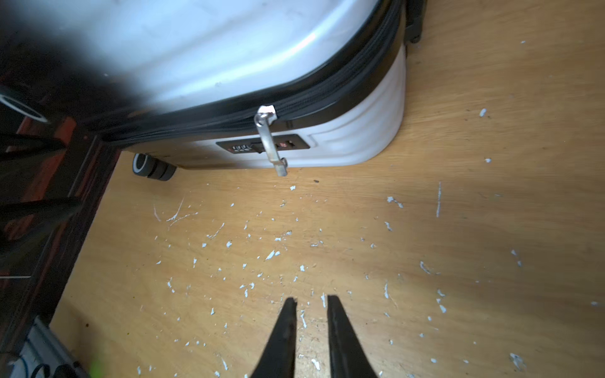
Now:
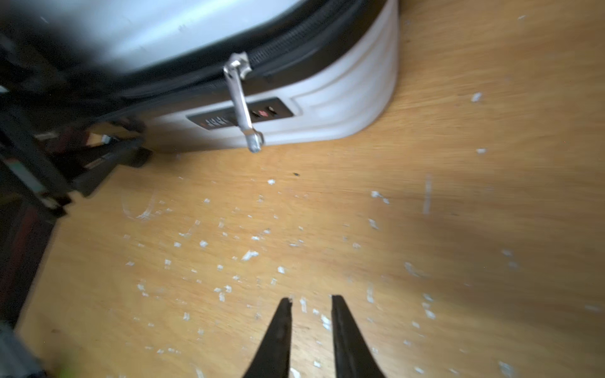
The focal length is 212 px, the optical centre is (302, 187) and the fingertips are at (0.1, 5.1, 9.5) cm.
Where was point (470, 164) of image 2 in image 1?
[478, 172]
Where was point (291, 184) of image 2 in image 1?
[312, 190]
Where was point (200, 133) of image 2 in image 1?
[226, 155]
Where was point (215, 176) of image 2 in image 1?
[240, 182]
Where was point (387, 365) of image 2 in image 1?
[403, 356]
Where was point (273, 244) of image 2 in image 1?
[295, 245]
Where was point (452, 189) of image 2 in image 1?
[462, 195]
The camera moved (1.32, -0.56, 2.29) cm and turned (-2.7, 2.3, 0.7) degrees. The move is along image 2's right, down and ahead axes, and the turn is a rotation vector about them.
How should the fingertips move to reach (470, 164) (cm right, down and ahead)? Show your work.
Match in image 1: (478, 172)
Lens distortion: small
Without the rotation = (478, 172) rotated by (2.7, -2.3, -0.7) degrees = (465, 161)
Shift in x = 465 − 470 = -5 px, too small to triangulate
Depth ≈ 17.0 cm
Right of the camera = (x − centre x) × depth ÷ focal length = (470 − 302) × 17.0 ÷ 212 = 13.5 cm
Down from the camera = (y − centre y) × depth ÷ focal length = (164 − 187) × 17.0 ÷ 212 = -1.8 cm
Offset = (right, down, depth) − fingertips = (13.5, -1.8, 17.0) − (0.1, 5.1, 9.5) = (13.4, -6.9, 7.5) cm
Is that point where the fingertips would close? no
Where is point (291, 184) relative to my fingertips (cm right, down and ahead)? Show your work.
Match in image 1: (312, 190)
Lens distortion: small
Without the rotation = (312, 190) rotated by (2.7, -2.3, -0.7) degrees = (303, 180)
Shift in x = 303 − 291 = 12 px
Pixels from centre = 303 − 302 = 1 px
Depth = (focal length × move right − pixels from centre × move ahead) ÷ shift = (212 × 1.32 − 1 × 2.29) ÷ 12 = (279.84 − 2.29) ÷ 12 = 277.55 ÷ 12 = 23.1 cm
Right of the camera = (x − centre x) × depth ÷ focal length = (291 − 302) × 23.1 ÷ 212 = -1.2 cm
Down from the camera = (y − centre y) × depth ÷ focal length = (184 − 187) × 23.1 ÷ 212 = -0.3 cm
Offset = (right, down, depth) − fingertips = (-1.2, -0.3, 23.1) − (0.1, 5.1, 9.5) = (-1.3, -5.4, 13.6) cm
Is that point where the fingertips would close? no
